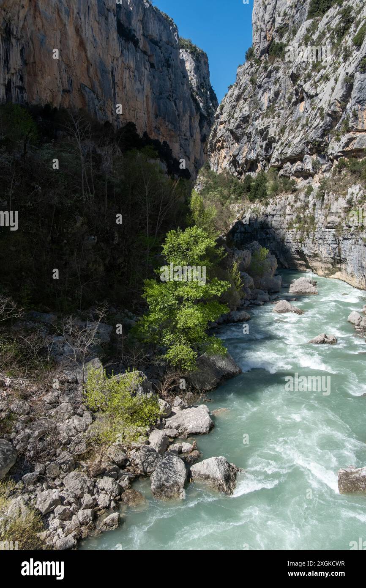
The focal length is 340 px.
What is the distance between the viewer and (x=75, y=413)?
11.6 meters

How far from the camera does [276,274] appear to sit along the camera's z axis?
44.6 meters

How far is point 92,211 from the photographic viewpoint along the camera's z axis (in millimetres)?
22312

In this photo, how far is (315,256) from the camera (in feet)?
137

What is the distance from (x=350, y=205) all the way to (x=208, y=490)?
3441 centimetres

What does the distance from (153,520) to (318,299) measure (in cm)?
2571

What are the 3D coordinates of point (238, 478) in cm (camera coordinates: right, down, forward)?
(167, 554, 1014)

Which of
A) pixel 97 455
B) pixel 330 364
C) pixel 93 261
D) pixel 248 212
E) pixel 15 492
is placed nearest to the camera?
pixel 15 492

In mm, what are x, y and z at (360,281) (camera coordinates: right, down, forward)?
(17017, -1234, 32250)

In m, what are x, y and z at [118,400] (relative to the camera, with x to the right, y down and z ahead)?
(-2.18, 3.64, 11.48)

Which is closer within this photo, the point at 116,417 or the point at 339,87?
the point at 116,417

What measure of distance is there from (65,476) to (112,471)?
1.32 meters

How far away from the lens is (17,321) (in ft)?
47.8

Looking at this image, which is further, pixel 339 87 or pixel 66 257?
pixel 339 87

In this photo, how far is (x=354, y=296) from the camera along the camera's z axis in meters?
30.1

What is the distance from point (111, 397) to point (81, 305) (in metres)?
7.62

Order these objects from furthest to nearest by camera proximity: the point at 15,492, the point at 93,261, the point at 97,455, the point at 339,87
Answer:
the point at 339,87, the point at 93,261, the point at 97,455, the point at 15,492

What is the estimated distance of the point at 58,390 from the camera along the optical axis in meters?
12.3

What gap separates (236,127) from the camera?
231 ft

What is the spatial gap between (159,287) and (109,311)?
5536 millimetres

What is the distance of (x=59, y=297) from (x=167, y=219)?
15.1 m

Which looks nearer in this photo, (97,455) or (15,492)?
(15,492)

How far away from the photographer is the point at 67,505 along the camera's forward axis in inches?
341
